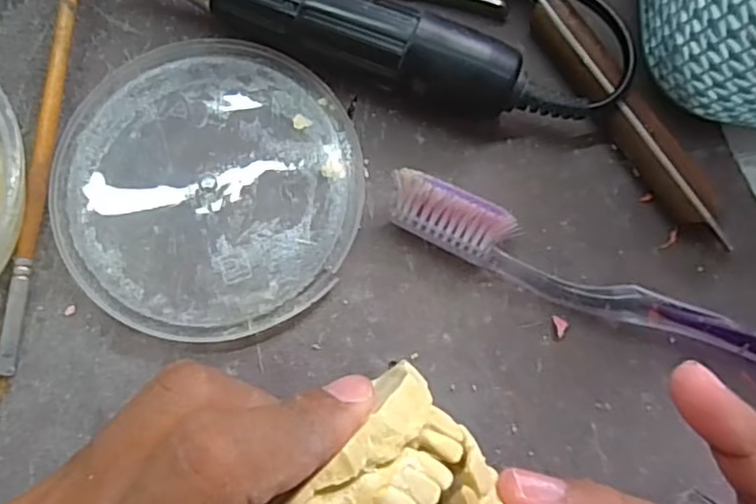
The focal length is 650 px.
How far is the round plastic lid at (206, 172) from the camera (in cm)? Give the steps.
Endpoints: (48, 196), (366, 194)
Physical size ≈ 11.0 cm
Size in the image = √((366 − 48)² + (196 − 194)²) = 318 px
Depth = focal length × physical size / size in the image = 650 × 11.0 / 318 = 22.5 cm
